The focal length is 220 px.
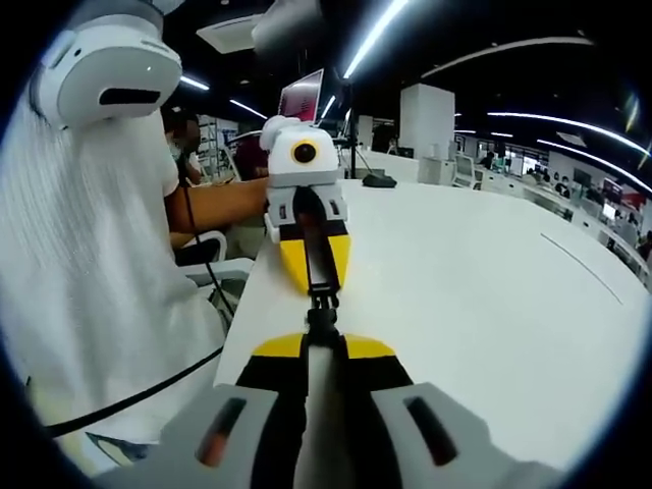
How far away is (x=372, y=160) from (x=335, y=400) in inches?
85.59

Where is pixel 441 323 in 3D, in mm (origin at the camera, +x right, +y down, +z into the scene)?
(90, 61, 140)

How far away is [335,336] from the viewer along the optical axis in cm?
13.0

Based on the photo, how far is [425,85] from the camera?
3.295 meters

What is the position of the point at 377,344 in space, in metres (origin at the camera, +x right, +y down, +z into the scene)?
(0.026, 0.050, 0.097)

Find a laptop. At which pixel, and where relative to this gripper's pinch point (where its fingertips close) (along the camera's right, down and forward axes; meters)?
(307, 97), offset (-0.084, -0.640, 0.573)

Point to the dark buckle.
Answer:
(321,306)

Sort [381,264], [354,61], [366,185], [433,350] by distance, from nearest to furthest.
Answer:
[433,350] < [381,264] < [366,185] < [354,61]

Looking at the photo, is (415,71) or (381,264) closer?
(381,264)

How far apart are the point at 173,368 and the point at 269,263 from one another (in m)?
0.149

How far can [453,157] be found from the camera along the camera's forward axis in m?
3.094

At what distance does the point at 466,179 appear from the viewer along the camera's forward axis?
2582 mm

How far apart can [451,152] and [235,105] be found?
5.532m

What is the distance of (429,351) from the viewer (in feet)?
0.386

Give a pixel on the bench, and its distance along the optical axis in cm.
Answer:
(469, 294), 16.8 cm

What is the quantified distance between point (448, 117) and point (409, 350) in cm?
518.2

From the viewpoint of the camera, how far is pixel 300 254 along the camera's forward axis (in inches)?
7.35

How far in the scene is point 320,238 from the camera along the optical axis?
208 millimetres

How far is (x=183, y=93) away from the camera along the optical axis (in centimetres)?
312.8

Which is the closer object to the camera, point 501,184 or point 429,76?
point 501,184
